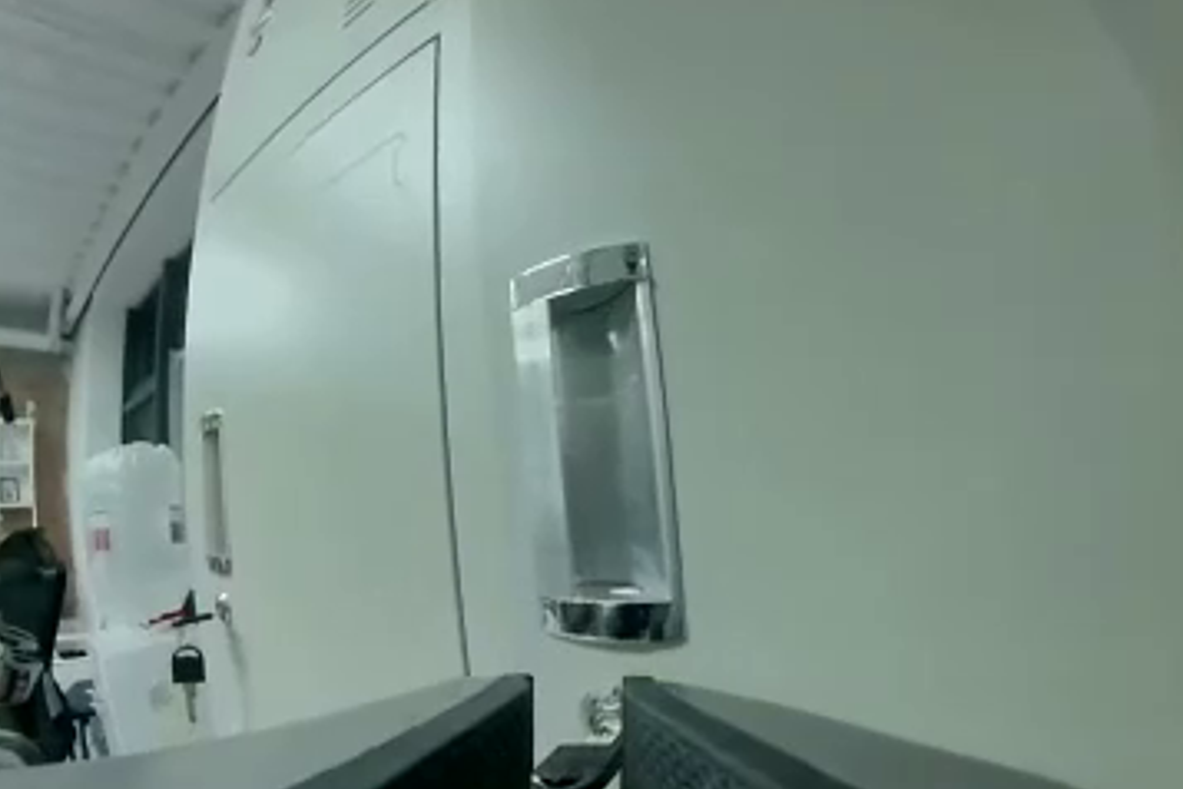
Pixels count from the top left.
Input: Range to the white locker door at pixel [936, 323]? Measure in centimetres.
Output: 9.9 centimetres
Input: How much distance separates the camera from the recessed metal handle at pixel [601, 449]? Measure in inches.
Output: 5.6 inches
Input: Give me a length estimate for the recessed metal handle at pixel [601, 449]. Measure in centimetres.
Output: 11.6 centimetres
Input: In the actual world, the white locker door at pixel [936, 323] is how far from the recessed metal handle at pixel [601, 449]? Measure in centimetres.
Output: 9.2 centimetres
